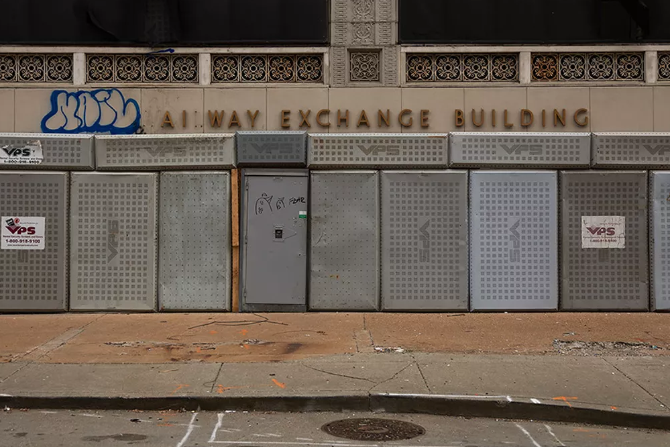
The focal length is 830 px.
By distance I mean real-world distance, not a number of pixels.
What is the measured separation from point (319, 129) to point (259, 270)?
2.27m

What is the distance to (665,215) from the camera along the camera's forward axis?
478 inches

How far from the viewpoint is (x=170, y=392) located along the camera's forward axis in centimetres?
788

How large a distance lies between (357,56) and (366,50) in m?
0.15

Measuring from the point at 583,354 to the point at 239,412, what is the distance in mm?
4329

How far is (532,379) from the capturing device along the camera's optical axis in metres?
8.47

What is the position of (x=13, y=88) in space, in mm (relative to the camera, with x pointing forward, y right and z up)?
(12395, -4822, 2028)

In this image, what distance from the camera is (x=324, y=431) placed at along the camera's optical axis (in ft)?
23.3

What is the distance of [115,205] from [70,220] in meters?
0.70

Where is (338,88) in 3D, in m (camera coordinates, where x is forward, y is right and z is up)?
(12.41, 0.05, 2.01)

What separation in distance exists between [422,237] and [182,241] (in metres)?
3.50

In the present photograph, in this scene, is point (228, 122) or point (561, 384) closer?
point (561, 384)

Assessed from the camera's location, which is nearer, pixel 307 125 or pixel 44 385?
pixel 44 385

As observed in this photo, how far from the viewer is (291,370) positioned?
8.78 meters

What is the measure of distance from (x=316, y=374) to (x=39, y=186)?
19.1 feet

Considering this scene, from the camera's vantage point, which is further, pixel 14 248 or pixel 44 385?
pixel 14 248

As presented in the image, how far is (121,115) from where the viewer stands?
40.8 feet

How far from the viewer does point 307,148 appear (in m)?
12.1

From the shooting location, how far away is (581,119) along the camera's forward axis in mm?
12365

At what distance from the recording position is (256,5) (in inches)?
490

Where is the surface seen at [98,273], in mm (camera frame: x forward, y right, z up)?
(12136, -3461, -730)
